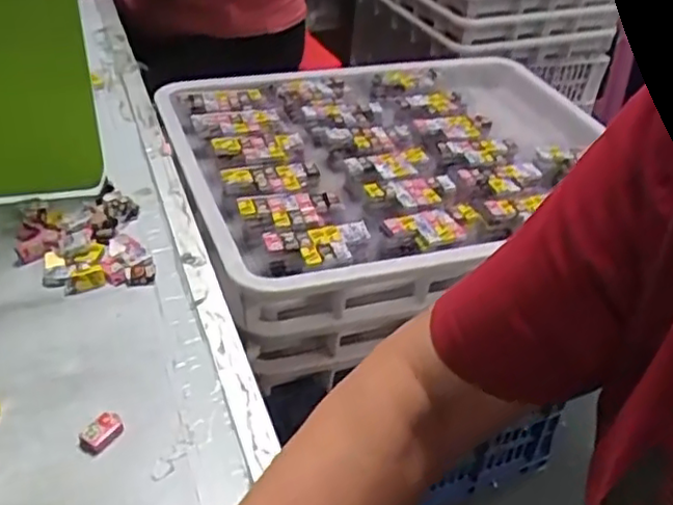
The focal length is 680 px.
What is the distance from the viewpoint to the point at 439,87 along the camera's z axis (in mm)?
1144

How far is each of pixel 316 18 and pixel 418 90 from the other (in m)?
1.326

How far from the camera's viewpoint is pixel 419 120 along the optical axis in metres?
1.038

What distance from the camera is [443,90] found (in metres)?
1.131

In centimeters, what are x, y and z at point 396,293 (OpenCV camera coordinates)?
(6.9, 4.7, 77.9)

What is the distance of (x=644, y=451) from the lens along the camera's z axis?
0.856 ft

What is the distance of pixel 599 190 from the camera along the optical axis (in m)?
0.285

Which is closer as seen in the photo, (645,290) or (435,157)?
(645,290)

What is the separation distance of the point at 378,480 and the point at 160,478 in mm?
170

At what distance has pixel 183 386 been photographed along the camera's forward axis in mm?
504

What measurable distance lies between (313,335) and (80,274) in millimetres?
268

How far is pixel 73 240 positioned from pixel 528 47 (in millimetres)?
1445

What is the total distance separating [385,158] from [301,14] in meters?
0.688

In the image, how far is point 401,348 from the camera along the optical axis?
14.51 inches

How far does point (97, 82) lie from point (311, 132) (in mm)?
314

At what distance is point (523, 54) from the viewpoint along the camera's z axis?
177.3 cm

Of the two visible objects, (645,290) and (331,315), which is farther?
(331,315)

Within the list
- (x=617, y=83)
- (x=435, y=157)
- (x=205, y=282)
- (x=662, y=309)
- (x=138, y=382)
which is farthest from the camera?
(x=617, y=83)

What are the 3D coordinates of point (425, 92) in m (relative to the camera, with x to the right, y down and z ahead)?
(0.146, -0.263, 1.116)

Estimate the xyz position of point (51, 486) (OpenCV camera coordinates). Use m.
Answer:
(-0.178, 0.147, 0.424)

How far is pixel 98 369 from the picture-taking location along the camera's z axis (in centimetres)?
50.1

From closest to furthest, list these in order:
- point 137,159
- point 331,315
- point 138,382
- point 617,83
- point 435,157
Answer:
point 138,382
point 331,315
point 435,157
point 137,159
point 617,83

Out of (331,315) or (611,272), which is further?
(331,315)
